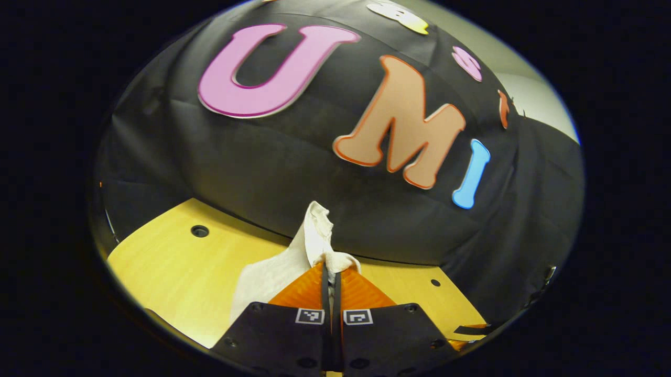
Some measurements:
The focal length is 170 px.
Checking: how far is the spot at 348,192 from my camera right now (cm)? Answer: Roughly 35.9 cm
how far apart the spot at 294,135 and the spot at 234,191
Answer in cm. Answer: Roughly 20.7 cm
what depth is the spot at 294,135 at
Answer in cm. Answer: Roughly 28.5 cm
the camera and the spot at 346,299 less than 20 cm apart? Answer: Yes
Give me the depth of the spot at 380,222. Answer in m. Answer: Roughly 0.411 m
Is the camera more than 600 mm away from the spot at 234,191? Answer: No
